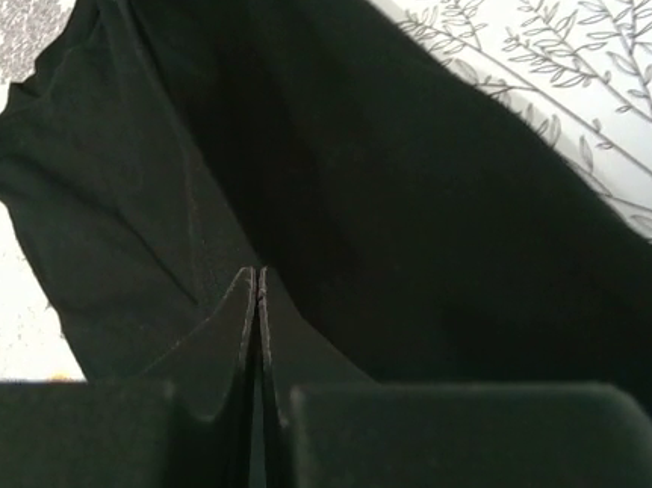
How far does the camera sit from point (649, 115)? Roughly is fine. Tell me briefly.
Depth: 0.16 meters.

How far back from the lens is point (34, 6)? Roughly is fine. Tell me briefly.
0.35 meters.

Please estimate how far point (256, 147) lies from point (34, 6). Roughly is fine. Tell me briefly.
Approximately 0.23 meters.

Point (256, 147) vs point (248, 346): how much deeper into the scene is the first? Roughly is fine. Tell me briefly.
Looks like 0.13 meters.

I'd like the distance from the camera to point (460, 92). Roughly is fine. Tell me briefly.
Somewhere near 0.18 meters.

